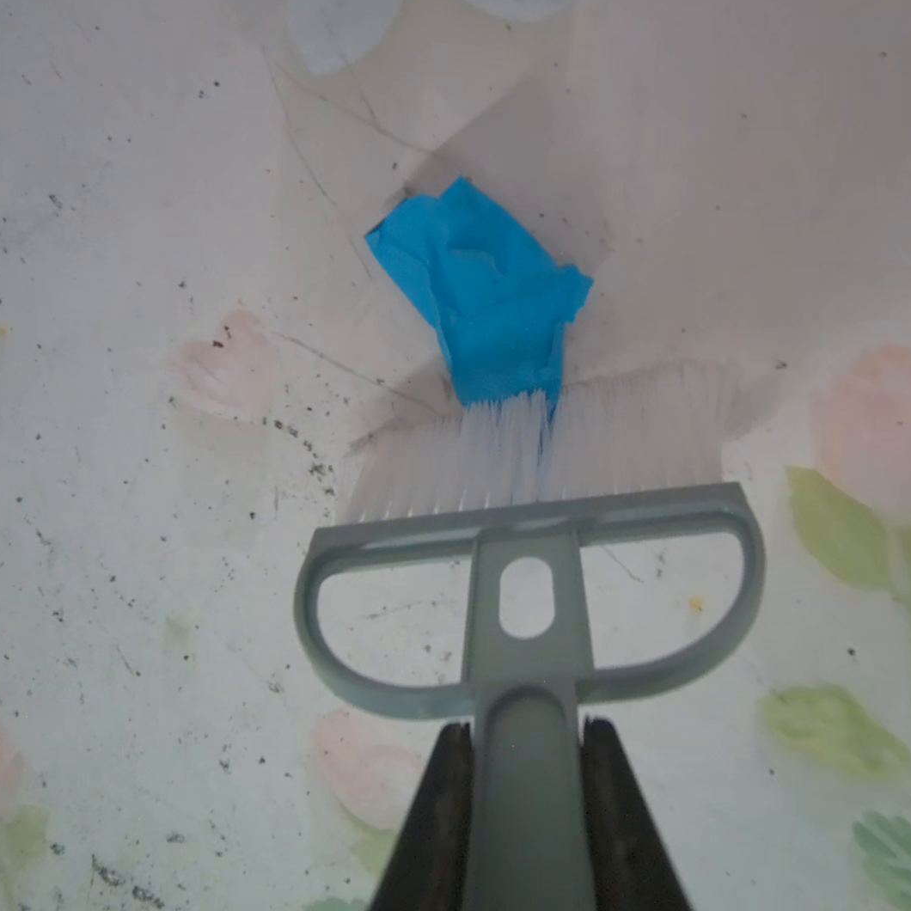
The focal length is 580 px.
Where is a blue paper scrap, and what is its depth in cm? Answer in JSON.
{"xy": [478, 275], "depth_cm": 16.3}
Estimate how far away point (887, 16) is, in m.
0.148
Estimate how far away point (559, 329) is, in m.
0.164
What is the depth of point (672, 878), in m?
0.060
